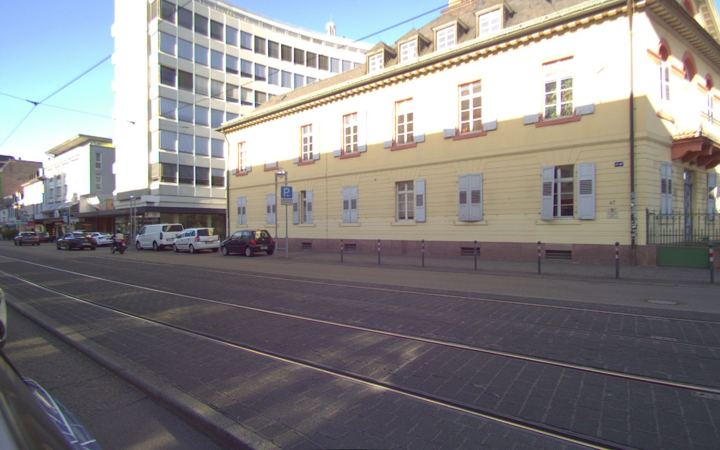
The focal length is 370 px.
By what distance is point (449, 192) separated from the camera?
56.5 ft

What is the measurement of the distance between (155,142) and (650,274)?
40702 mm

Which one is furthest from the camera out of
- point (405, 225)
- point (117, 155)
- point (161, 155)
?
point (117, 155)

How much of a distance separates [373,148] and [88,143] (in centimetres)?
5353

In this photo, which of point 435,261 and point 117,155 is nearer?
point 435,261

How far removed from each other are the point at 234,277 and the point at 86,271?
256 inches

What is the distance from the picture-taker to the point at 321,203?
22.5m

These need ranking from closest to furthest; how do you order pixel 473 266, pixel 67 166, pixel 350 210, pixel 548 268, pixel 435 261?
pixel 548 268 < pixel 473 266 < pixel 435 261 < pixel 350 210 < pixel 67 166

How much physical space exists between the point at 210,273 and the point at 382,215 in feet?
31.5

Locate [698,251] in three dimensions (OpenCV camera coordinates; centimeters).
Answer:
(1097, 86, 1192)

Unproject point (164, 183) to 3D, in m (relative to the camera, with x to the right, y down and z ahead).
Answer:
(-19.17, -3.95, 37.78)

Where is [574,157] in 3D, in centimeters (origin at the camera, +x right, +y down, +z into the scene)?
(825, -242, 1403)

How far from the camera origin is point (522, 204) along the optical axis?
15187 millimetres

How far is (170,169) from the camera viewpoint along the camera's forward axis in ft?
125

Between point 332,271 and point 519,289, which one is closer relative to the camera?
point 519,289

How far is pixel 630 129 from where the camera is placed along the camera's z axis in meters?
12.9

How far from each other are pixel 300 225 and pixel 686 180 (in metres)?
19.0

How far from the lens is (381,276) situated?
11.9 m

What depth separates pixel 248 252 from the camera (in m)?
20.2

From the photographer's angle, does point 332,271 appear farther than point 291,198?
No

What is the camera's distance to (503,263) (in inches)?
574

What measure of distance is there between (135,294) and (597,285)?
1109 cm

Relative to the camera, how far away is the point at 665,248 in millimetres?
12427
